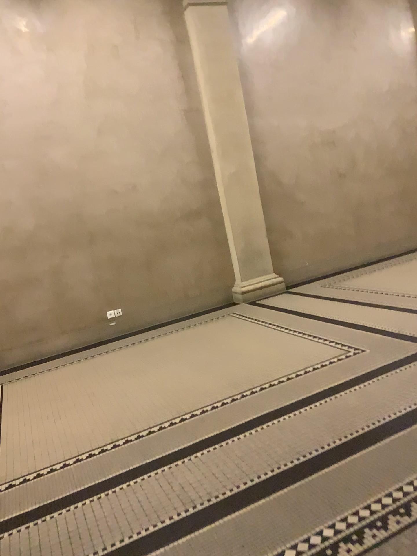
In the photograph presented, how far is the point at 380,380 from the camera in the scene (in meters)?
3.15

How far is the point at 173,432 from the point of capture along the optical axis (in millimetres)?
2990

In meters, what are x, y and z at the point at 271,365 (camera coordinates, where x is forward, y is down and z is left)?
(3.87, 0.78, -0.54)

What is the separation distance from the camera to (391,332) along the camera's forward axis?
162 inches

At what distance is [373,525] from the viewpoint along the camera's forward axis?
1851 mm

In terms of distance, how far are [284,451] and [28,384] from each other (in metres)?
3.05

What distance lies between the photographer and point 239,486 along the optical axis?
7.44 feet

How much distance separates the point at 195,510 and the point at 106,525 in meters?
0.43

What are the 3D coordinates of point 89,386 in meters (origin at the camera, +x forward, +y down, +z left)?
(4.17, 1.04, 1.07)

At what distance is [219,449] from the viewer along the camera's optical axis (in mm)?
2656

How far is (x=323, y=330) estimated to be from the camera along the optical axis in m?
4.56

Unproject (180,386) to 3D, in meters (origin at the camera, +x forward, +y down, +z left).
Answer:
(3.78, 0.94, 0.22)

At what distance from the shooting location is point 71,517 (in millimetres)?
2289

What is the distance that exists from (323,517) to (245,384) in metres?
1.62

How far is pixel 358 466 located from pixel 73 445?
1.83 m

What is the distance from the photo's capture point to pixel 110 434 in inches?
123
